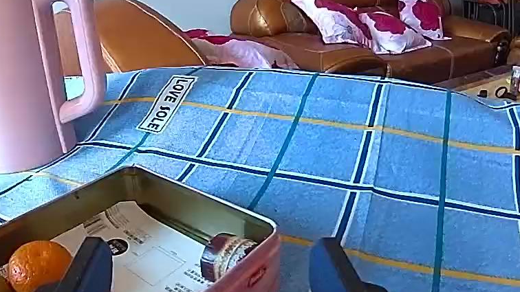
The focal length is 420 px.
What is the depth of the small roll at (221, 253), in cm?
26.4
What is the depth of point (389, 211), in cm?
31.1
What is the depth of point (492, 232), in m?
0.268
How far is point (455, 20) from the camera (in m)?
2.903
